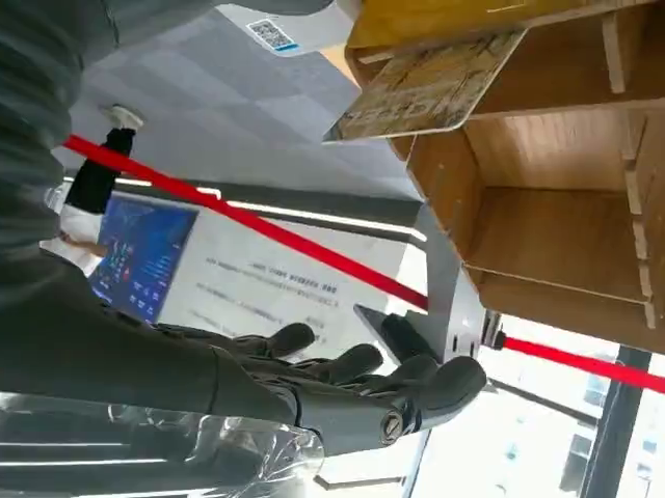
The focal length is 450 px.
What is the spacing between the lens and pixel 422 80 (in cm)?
14.3

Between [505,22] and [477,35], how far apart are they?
10 millimetres

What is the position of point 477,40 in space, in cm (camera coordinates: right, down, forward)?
(4.7, -6.8, 14.4)

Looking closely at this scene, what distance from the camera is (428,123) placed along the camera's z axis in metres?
0.12

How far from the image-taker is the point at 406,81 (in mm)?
149

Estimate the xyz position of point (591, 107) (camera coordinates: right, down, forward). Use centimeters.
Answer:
(8.2, -4.5, 13.6)

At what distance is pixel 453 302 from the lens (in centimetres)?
126.4

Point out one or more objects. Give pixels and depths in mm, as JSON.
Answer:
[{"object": "patterned card", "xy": [425, 93], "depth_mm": 135}]

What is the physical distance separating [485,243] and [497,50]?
5.48 inches

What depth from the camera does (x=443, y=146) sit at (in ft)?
0.77

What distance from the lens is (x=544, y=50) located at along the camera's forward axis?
0.16m

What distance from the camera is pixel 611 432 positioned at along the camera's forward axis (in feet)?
9.17

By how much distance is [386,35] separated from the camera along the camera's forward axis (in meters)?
0.17
